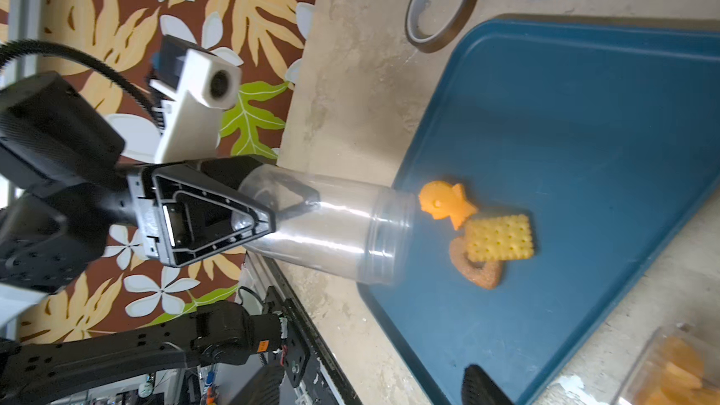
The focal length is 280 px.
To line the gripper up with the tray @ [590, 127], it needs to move 157 mm right.
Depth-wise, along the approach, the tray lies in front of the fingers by 146 mm.
